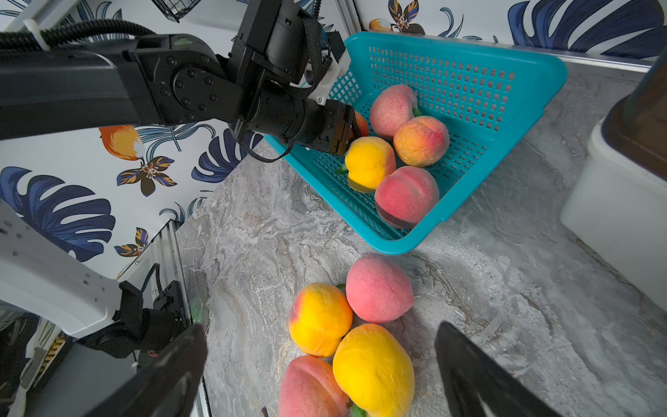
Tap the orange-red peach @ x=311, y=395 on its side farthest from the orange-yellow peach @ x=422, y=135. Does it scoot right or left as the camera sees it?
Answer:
Right.
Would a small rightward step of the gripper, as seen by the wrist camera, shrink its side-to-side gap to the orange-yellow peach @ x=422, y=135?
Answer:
Yes.
